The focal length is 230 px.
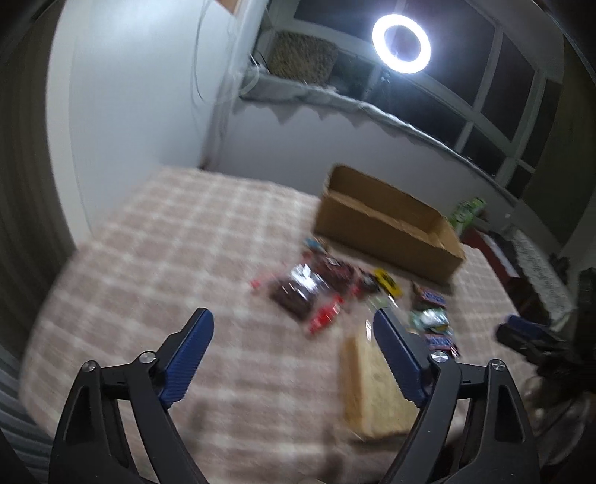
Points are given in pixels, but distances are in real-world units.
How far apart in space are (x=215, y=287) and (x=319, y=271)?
111 mm

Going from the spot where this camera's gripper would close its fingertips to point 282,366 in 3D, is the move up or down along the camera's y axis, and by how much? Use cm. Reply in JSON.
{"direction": "down", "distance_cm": 6.7}

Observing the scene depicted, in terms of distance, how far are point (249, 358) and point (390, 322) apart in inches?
5.09

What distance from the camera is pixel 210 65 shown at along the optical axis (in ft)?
1.43

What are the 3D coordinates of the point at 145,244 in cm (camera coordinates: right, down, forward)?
(-17.5, -0.3, 23.0)

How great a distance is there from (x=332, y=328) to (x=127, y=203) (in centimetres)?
32.5

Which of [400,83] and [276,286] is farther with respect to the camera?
[400,83]

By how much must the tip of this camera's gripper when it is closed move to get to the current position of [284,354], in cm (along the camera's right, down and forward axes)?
(-0.8, 5.9, 5.5)

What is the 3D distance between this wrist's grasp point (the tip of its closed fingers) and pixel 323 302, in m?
0.10

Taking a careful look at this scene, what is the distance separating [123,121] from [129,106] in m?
0.03

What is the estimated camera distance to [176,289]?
7.99 inches

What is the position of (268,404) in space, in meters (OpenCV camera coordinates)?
(-0.020, 0.123, 0.148)

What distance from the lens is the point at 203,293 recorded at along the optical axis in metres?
0.21

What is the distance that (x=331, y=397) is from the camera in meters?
0.16

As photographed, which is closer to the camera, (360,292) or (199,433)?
(199,433)

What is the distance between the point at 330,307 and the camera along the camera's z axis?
21.9 centimetres

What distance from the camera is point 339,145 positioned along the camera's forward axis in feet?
2.46

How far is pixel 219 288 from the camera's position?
0.22 metres

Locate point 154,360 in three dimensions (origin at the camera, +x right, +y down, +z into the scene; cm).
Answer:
(-5.1, 4.1, 6.4)

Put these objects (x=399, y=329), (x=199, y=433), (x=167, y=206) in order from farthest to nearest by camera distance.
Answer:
(x=167, y=206) → (x=199, y=433) → (x=399, y=329)

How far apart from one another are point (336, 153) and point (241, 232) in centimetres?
61.5

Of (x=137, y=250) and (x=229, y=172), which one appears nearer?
(x=137, y=250)

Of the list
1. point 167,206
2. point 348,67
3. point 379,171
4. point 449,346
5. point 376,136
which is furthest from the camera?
point 348,67

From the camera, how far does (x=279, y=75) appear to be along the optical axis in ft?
3.46

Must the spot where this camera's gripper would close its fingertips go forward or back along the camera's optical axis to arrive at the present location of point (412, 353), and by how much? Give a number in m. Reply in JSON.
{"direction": "back", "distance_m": 0.060}

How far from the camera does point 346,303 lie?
25.0 centimetres

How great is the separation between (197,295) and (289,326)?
94 millimetres
